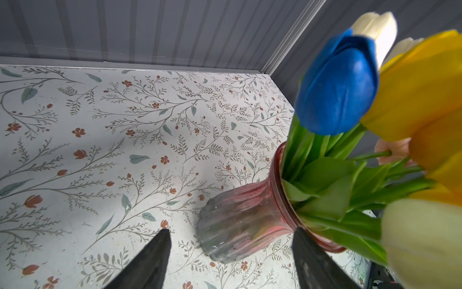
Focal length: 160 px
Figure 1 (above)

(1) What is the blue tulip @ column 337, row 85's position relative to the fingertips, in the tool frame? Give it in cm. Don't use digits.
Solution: Right by four centimetres, up by eight centimetres, forward by one centimetre
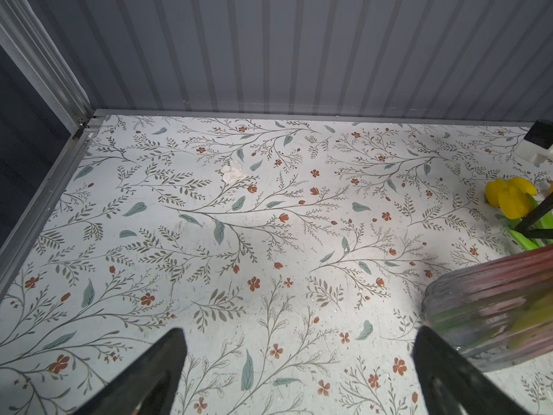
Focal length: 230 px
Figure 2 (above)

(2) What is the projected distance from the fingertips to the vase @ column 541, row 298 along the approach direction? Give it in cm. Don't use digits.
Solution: Seven centimetres
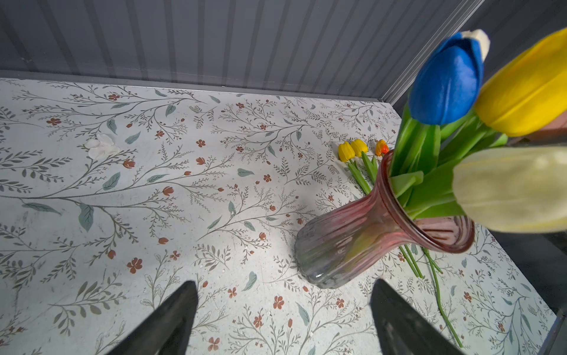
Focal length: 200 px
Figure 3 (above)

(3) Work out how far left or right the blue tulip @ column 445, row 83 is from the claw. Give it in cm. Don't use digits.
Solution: Right by nine centimetres
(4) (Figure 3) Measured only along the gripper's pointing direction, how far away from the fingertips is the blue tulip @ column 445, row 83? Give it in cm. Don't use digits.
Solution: Six centimetres
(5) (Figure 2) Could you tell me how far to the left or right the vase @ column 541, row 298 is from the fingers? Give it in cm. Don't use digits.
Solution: Right by nineteen centimetres
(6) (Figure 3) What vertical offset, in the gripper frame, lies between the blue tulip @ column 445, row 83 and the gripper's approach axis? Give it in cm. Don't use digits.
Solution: Up by eight centimetres
